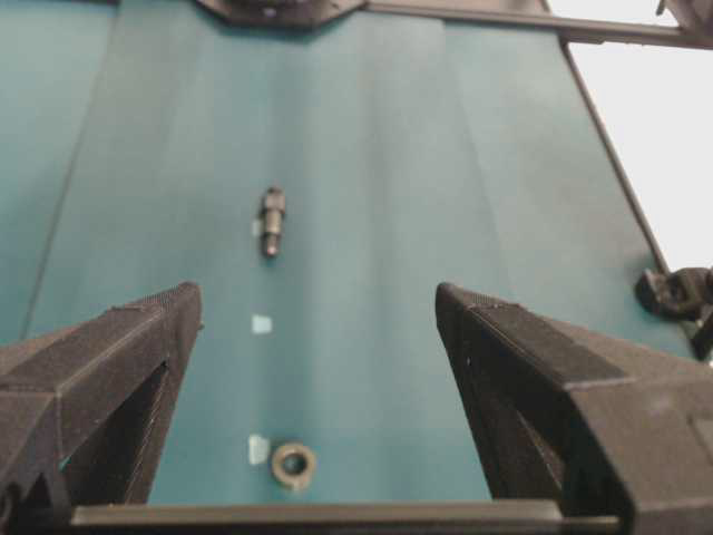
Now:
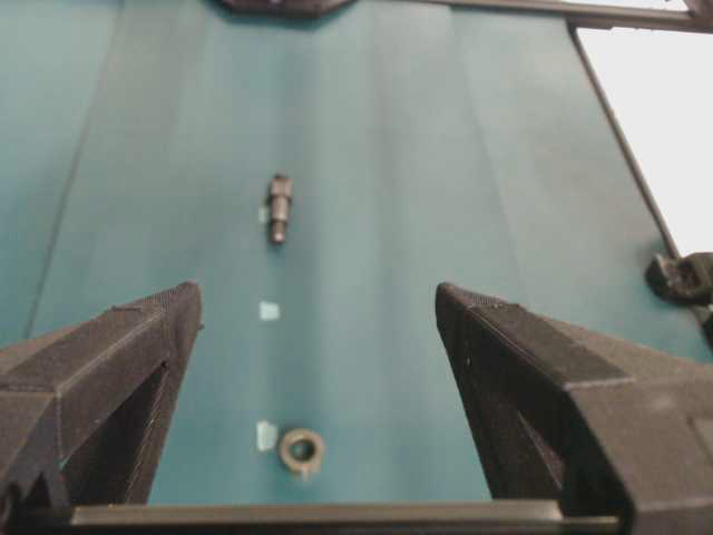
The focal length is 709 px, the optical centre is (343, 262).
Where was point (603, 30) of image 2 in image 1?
[594, 45]
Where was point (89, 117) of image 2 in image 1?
[83, 127]
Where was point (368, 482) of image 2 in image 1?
[359, 495]
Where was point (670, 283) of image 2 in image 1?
[659, 298]
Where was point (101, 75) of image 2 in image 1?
[96, 85]
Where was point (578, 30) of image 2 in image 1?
[570, 44]
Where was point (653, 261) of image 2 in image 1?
[642, 276]
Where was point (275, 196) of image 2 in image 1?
[269, 209]
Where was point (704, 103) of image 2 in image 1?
[693, 118]
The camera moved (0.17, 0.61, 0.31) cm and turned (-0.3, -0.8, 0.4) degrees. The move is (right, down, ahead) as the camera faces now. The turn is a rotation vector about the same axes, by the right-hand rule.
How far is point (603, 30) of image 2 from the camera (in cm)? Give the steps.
In image 1: (594, 45)
Lens distortion: small
Corrected for the turn = (594, 45) rotated by (0.3, 0.8, -0.4) degrees = (604, 38)
Shift in y = 38 − 30 = 8 px, too small to triangulate
Estimated depth ≈ 73.6 cm
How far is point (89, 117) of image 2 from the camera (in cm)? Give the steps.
In image 1: (83, 127)
Lens distortion: small
Corrected for the turn = (83, 127) rotated by (0.3, 0.8, -0.4) degrees = (93, 126)
Shift in y = 126 − 117 = 9 px, too small to triangulate
Estimated depth ≈ 55.8 cm
